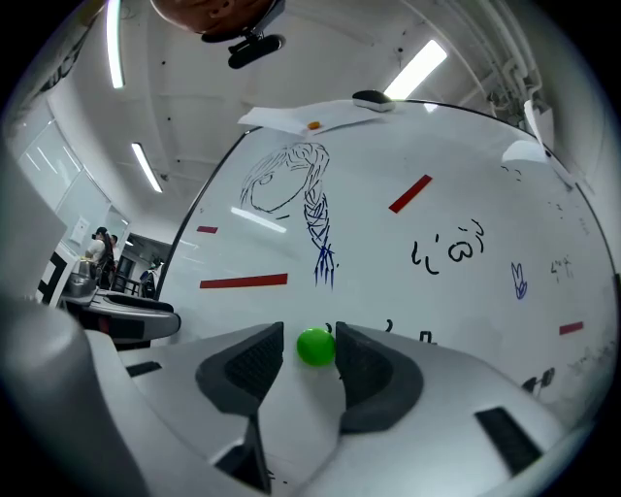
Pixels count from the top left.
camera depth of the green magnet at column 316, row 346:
9.6 centimeters
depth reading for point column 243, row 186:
23.4 centimeters
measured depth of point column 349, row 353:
8.3 centimeters
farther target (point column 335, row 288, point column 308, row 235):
point column 308, row 235
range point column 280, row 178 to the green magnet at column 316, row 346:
22.0 centimeters
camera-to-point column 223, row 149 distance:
228.1 centimeters
